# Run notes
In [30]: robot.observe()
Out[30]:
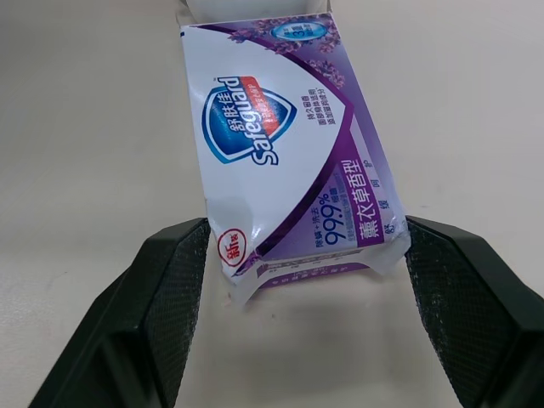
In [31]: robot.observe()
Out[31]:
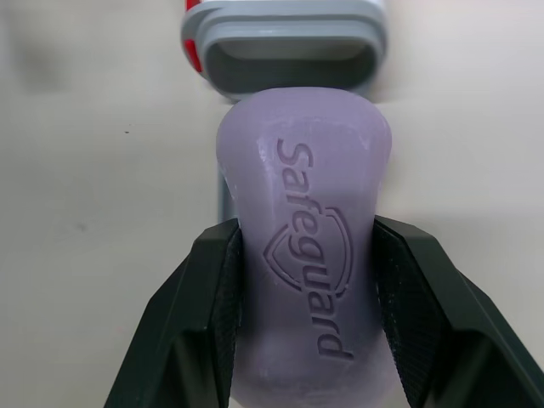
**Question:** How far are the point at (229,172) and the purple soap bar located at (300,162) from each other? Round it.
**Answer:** 2 cm

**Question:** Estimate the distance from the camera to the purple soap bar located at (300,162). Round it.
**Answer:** 8 cm

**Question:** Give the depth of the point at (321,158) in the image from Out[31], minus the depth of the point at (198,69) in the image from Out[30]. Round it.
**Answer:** -3 cm

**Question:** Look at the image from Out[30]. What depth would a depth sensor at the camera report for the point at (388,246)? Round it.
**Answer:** 9 cm

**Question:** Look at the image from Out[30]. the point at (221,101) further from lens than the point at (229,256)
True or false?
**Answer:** true

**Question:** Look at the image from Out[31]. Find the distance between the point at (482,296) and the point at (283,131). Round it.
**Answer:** 6 cm

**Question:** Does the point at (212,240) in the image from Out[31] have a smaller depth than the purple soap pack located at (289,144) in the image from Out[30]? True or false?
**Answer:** true

